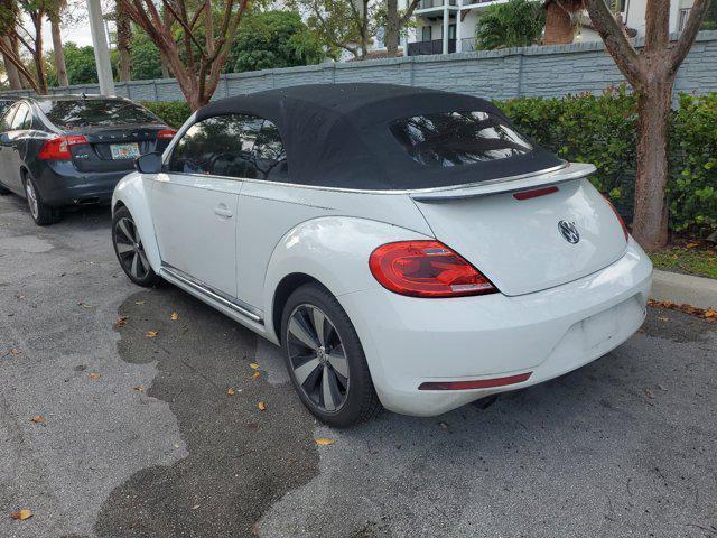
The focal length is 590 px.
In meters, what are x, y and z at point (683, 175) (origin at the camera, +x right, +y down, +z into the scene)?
(2.73, -0.78, 4.95)

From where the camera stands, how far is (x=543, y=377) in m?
2.47

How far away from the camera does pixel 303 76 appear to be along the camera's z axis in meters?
12.5

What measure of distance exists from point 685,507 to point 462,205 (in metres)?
1.50

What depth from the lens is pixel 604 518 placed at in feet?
7.62

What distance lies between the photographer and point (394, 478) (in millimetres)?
2609

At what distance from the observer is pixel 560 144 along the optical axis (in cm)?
596

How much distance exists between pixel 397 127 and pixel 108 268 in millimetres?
3860

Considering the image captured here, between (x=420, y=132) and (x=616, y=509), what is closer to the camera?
(x=616, y=509)

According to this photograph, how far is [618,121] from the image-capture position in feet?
17.7

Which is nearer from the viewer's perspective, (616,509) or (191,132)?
(616,509)

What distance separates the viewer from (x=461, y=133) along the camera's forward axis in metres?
3.12

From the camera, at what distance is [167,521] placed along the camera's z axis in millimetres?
2381

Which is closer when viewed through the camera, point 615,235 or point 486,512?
point 486,512

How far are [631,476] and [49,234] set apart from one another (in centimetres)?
682

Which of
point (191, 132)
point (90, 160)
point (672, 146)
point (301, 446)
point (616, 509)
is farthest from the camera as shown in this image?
point (90, 160)

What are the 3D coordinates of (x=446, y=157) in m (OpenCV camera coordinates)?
(0.43, -0.54, 2.88)

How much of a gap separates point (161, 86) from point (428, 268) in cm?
1670

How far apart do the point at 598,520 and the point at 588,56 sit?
22.7 feet

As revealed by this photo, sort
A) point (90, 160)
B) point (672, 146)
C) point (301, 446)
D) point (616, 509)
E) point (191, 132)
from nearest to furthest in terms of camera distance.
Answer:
point (616, 509)
point (301, 446)
point (191, 132)
point (672, 146)
point (90, 160)

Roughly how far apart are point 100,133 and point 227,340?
421 centimetres

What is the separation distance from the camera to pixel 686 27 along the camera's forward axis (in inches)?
186

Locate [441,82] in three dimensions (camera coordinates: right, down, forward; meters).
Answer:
(1.38, -3.09, 9.79)
